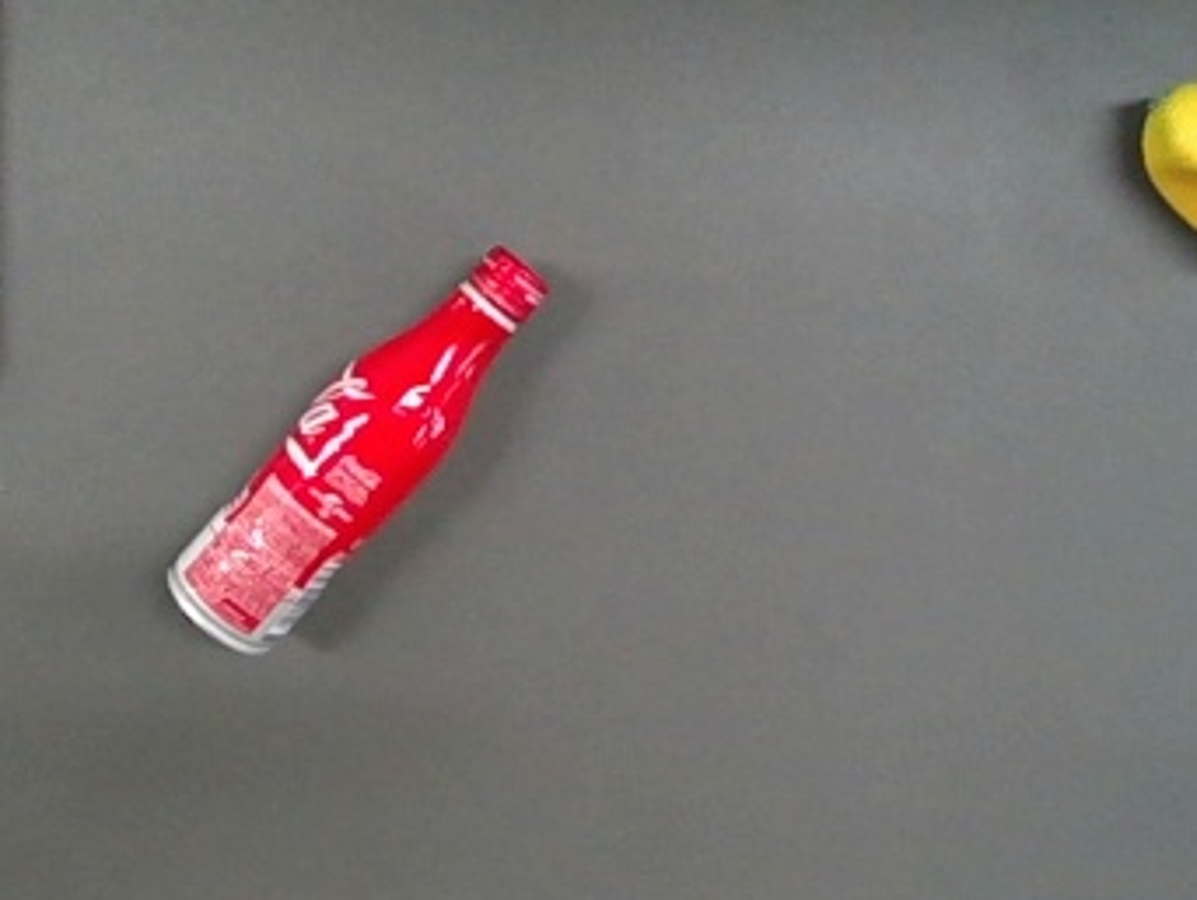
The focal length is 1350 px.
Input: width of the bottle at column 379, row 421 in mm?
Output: approximately 51 millimetres
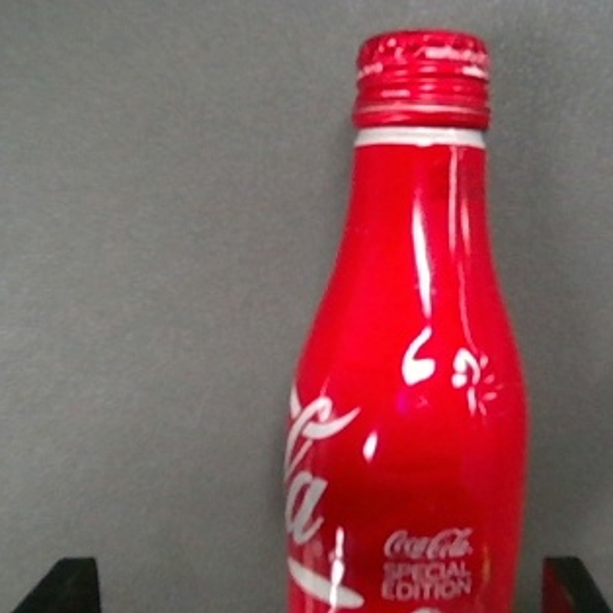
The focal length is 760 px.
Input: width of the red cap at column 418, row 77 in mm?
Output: approximately 18 millimetres
